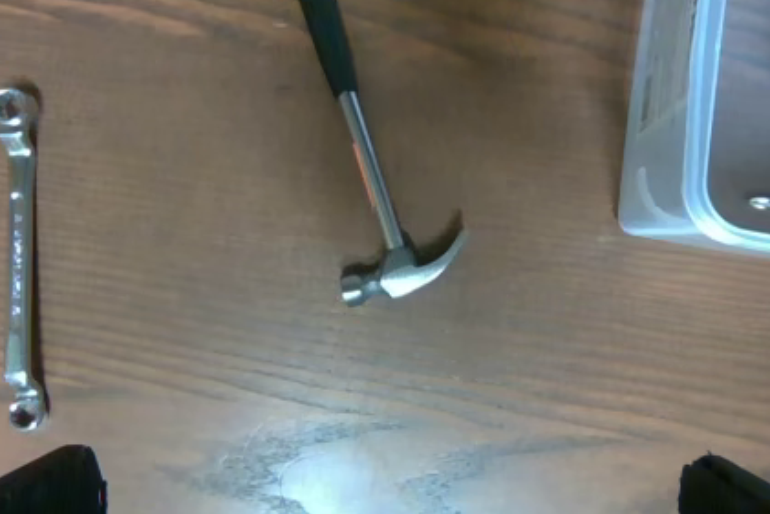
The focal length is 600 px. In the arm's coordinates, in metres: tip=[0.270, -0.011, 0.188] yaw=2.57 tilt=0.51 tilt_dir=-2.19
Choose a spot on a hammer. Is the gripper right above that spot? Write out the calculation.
Hammer: at (399, 275)
Spot straight below the gripper: (379, 363)
Offset right in the image ≈ 0.009 m
Offset up in the image ≈ 0.044 m
Image right, in the arm's axes = (cos(yaw), sin(yaw)) = (cos(2.57), sin(2.57)) = (-0.841, 0.541)
Image up, in the arm's axes = (-sin(yaw), cos(yaw)) = (-0.541, -0.841)
Move = offset right × image right + offset up × image up = 0.009 × (-0.841, 0.541) + 0.044 × (-0.541, -0.841) = (-0.031, -0.032) m
Target = tip + move = (0.270, -0.011) + (-0.031, -0.032) = (0.239, -0.043) m
Distance to move = √((-0.031)² + (-0.032)²) = 0.045 m
Lined up (within 0.02 m)? 0.045 ≥ 0.02, so no
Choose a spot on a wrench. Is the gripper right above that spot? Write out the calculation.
Wrench: at (13, 105)
Spot straight below the gripper: (379, 363)
Offset right in the image ≈ -0.184 m
Offset up in the image ≈ 0.125 m
Image right, in the arm's axes = (cos(yaw), sin(yaw)) = (cos(2.57), sin(2.57)) = (-0.841, 0.541)
Image up, in the arm's axes = (-sin(yaw), cos(yaw)) = (-0.541, -0.841)
Move = offset right × image right + offset up × image up = -0.184 × (-0.841, 0.541) + 0.125 × (-0.541, -0.841) = (0.087, -0.205) m
Target = tip + move = (0.270, -0.011) + (0.087, -0.205) = (0.357, -0.216) m
Distance to move = √(0.087² + (-0.205)²) = 0.223 m
Lined up (within 0.02 m)? 0.223 ≥ 0.02, so no
